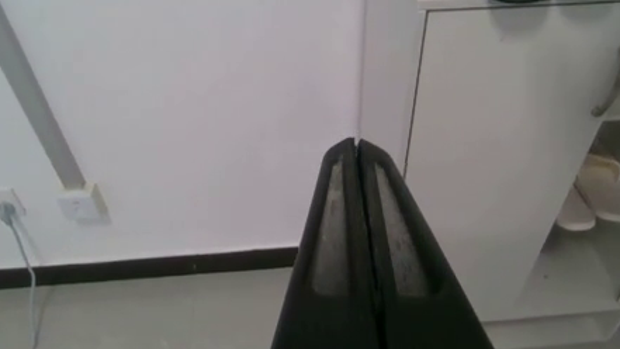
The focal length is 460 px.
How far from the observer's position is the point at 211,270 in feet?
3.15

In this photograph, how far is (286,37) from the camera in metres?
0.66

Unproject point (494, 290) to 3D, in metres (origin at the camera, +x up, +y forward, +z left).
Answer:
(-0.180, 0.700, -0.285)

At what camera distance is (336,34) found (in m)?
0.66

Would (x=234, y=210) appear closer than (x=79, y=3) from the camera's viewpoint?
No

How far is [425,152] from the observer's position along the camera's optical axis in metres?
0.49

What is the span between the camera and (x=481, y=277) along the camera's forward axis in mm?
670

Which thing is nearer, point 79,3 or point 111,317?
point 79,3

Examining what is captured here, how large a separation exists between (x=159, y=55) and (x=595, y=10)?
541 millimetres

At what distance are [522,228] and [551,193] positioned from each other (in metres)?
0.07

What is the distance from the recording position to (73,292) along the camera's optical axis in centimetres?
94.6

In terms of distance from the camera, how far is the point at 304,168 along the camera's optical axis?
816 mm

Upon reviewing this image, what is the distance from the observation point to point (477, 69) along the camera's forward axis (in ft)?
1.40

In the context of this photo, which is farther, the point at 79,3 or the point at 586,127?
the point at 79,3

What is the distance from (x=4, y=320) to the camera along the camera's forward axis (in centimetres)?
90.8

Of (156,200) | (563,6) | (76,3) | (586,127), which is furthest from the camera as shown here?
(156,200)

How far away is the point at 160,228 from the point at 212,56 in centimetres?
37.7

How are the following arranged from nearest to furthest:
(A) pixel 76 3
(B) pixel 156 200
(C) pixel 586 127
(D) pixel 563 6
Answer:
1. (D) pixel 563 6
2. (C) pixel 586 127
3. (A) pixel 76 3
4. (B) pixel 156 200

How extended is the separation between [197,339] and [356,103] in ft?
1.76

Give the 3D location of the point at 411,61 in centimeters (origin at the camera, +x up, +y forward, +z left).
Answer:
(10.3, 41.5, -9.2)

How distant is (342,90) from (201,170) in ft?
0.93

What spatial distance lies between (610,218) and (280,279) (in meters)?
0.60

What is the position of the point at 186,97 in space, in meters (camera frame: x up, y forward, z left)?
(0.118, 0.708, 0.191)
